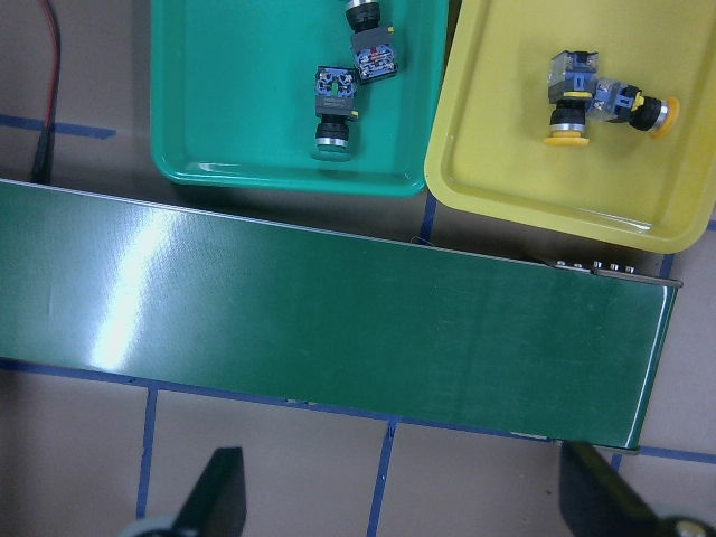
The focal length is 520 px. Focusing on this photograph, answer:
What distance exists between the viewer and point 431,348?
1.454ft

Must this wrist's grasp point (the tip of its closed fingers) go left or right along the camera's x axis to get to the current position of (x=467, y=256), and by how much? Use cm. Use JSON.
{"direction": "right", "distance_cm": 7.6}

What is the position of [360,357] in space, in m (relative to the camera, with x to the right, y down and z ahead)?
(0.000, 0.076, 0.444)

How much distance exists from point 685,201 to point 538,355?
0.20m

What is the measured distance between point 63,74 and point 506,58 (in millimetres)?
403

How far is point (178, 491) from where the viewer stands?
54.6 centimetres

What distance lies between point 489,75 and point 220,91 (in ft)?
0.80

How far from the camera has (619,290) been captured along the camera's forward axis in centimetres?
43.6

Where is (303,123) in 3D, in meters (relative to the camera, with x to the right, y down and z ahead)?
(-0.052, -0.133, 0.479)

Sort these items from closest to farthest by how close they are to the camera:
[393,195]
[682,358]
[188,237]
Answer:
[188,237] < [393,195] < [682,358]

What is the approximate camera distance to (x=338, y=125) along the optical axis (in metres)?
0.45

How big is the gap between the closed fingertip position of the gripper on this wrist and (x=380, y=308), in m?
0.28

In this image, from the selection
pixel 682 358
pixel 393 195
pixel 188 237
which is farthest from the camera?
pixel 682 358

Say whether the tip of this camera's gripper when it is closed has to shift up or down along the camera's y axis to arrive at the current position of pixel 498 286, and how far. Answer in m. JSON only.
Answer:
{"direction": "up", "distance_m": 0.042}

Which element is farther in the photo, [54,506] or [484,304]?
[54,506]

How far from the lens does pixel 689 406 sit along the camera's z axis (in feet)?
1.74

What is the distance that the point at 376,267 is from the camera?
0.43 m

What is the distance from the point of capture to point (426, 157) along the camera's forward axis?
1.501 ft

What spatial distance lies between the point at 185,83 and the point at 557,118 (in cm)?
33.3

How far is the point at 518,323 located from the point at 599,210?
14.8 centimetres

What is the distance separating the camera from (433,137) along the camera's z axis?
455 millimetres

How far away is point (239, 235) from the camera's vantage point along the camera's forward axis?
0.43 metres

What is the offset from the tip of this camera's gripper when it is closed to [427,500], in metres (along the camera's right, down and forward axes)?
(0.059, 0.186, 0.386)

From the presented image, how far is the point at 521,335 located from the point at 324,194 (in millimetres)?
218

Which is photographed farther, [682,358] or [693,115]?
[682,358]

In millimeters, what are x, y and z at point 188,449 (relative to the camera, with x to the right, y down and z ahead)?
(-178, 187, 538)
